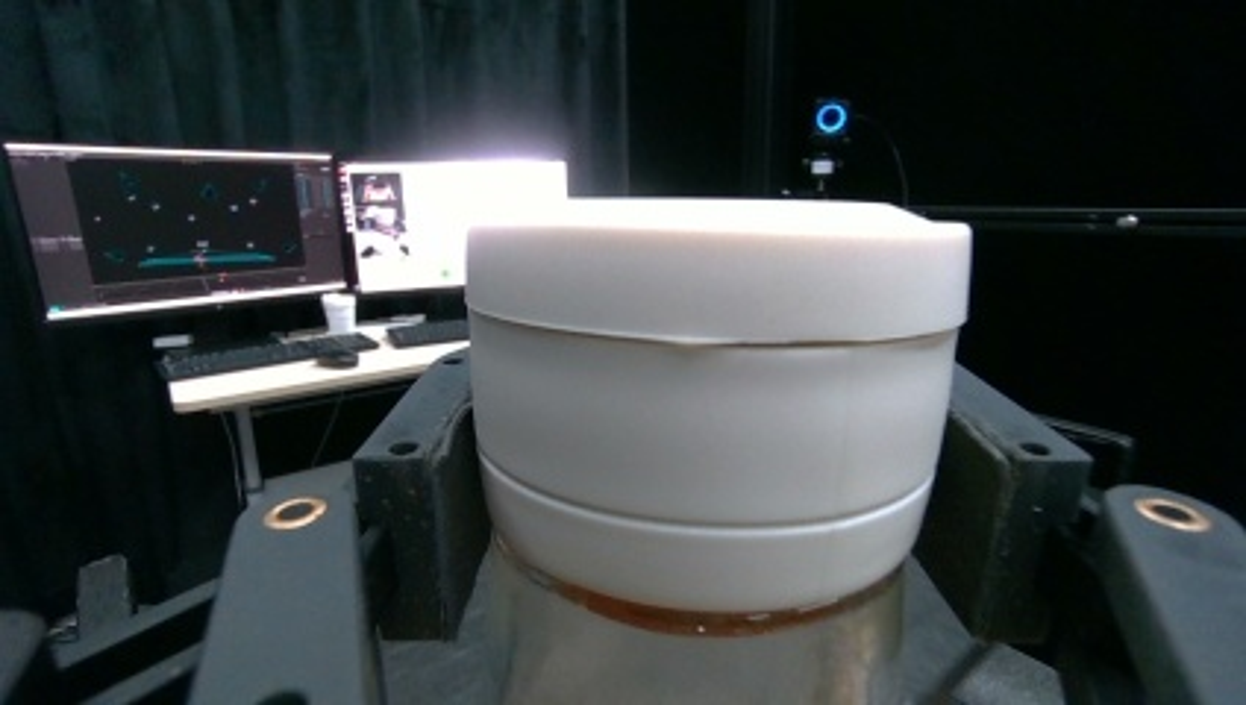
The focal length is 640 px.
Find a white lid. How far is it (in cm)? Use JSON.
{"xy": [686, 271], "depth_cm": 5.7}
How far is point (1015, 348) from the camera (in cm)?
108.4
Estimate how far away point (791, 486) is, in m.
0.063
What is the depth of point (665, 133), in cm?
131.8
